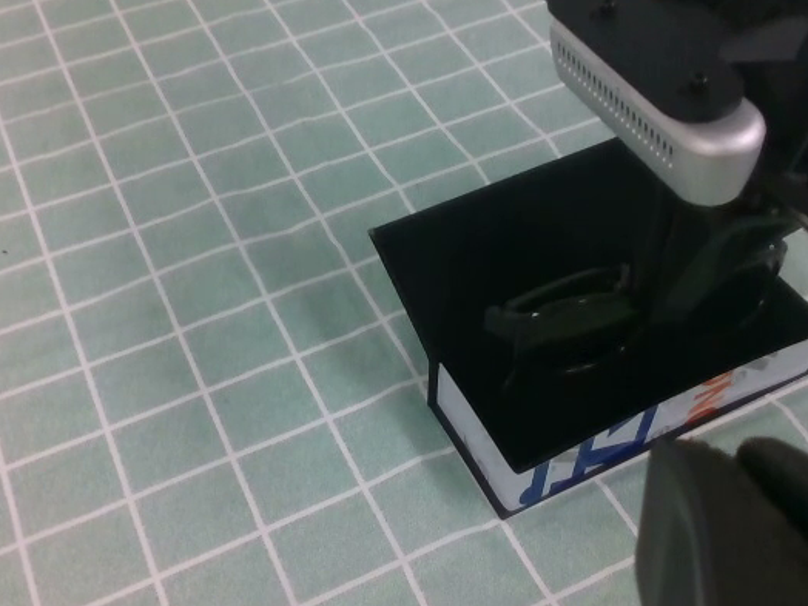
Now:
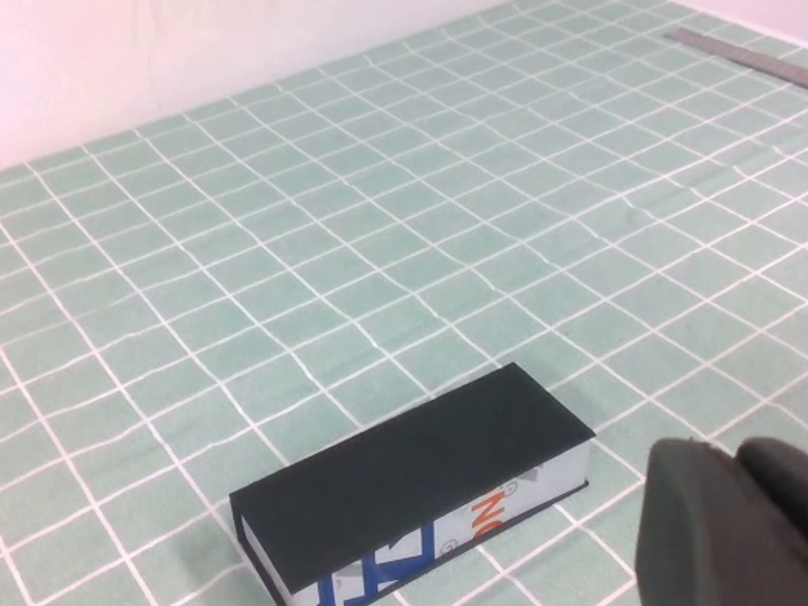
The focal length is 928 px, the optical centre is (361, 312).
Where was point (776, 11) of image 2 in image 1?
out of view
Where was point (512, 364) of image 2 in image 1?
hidden
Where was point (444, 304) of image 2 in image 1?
hidden
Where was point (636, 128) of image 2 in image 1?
out of view
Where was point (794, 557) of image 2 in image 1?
on the gripper
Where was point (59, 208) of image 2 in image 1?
out of view
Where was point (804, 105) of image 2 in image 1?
out of view
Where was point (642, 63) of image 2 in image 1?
out of view
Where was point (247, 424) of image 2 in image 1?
hidden
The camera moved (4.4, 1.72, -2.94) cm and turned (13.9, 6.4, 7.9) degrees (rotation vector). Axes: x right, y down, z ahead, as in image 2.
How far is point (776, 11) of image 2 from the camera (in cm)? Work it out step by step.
In image 1: out of view, so can't triangulate
Depth by eye ≈ 128.0 cm
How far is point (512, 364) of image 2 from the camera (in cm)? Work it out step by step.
In image 1: hidden, so can't triangulate
Depth by eye ≈ 48.6 cm
